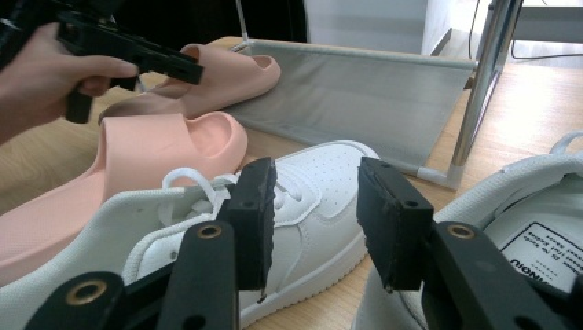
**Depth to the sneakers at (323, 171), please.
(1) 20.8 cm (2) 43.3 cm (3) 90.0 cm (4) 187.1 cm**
1

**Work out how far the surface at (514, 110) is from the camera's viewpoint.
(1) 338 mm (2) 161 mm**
1

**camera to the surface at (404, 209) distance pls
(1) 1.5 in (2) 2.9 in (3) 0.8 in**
2

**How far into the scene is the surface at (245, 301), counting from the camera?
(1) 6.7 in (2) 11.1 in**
1

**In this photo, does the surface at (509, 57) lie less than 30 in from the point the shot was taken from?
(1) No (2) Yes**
1

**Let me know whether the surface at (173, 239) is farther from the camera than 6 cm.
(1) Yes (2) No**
1

